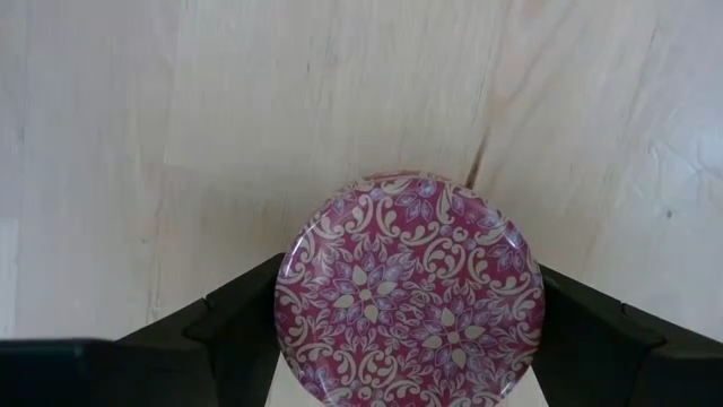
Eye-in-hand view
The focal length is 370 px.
What's the camera depth reading for the surface at (394, 309) (cm)?
approximately 8.2 centimeters
Between the surface at (573, 254) and the surface at (397, 234), what's closest to the camera?
the surface at (397, 234)
From where the camera is, is the surface at (282, 96) the more distant one compared to the surface at (436, 362)?
yes
If I drew a straight line from the surface at (499, 240) to the pink holder at (409, 287), how long would it be (cm)?
approximately 2.2 centimeters
Find the distance between the surface at (449, 297) and the camera. [cm]
approximately 8.2 centimeters
